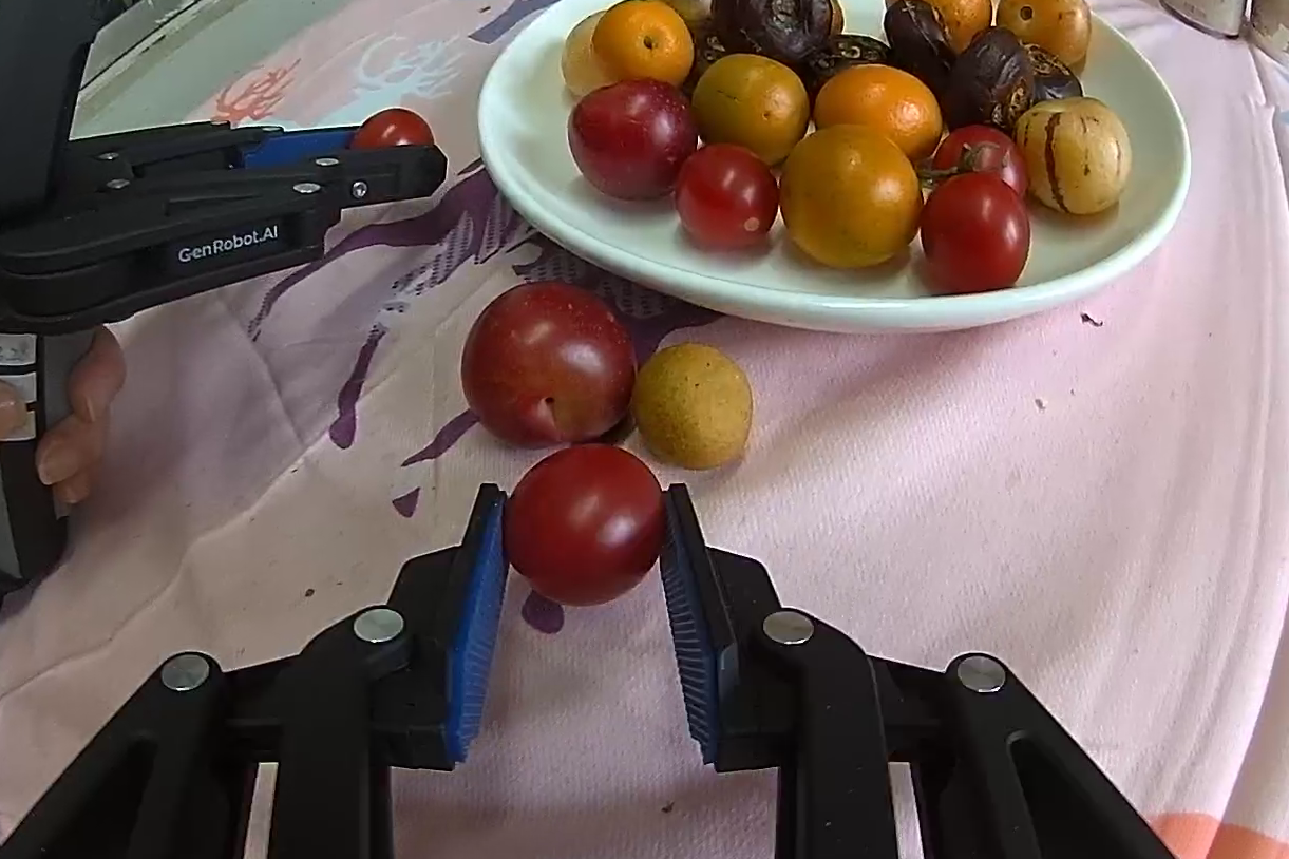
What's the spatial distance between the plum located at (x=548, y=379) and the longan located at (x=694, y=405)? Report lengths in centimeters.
around 3.2 cm
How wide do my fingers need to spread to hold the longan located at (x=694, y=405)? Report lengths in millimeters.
around 27 mm
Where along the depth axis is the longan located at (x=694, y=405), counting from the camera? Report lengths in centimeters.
around 13.6 cm
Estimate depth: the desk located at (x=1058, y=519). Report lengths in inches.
around 4.5 in
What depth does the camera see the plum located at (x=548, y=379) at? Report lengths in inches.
around 5.6 in
